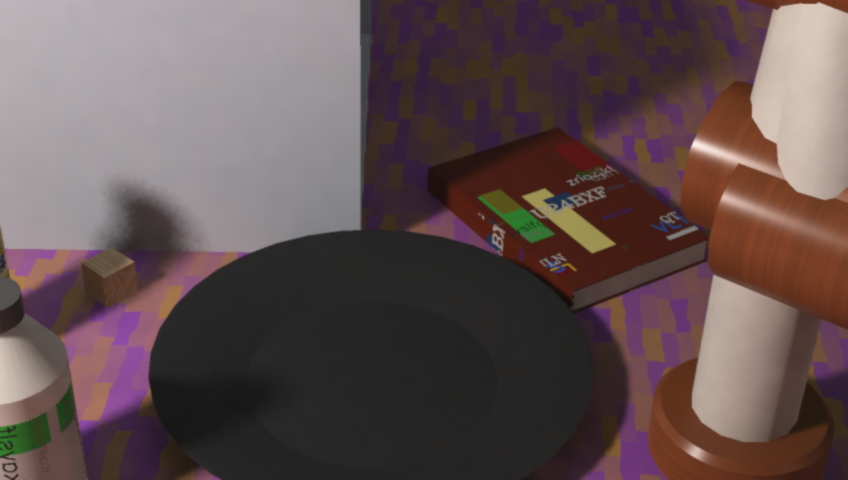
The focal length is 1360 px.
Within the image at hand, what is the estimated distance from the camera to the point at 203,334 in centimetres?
83.8

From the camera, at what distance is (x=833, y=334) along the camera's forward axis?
87.7cm

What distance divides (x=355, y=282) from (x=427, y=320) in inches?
2.28

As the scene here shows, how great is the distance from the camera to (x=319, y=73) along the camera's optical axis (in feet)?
2.811

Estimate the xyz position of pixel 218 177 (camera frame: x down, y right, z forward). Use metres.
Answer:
(-0.041, -0.136, 0.900)

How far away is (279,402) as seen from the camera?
2.638ft

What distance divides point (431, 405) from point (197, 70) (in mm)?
256

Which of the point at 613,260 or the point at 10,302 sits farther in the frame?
the point at 613,260

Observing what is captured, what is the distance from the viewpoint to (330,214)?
0.918 m

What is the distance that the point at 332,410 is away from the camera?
800 millimetres

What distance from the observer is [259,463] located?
75.0 cm

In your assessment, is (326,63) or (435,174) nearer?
(326,63)

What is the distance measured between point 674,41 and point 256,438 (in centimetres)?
61.7

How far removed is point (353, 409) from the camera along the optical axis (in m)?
0.801

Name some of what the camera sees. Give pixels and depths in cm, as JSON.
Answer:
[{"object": "book", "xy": [567, 217], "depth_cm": 94.4}, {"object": "cube", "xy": [109, 277], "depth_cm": 87.0}]

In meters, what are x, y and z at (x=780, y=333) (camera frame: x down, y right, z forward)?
(0.048, 0.183, 0.698)

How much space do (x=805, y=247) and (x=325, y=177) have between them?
365 mm

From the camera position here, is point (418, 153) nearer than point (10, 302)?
No
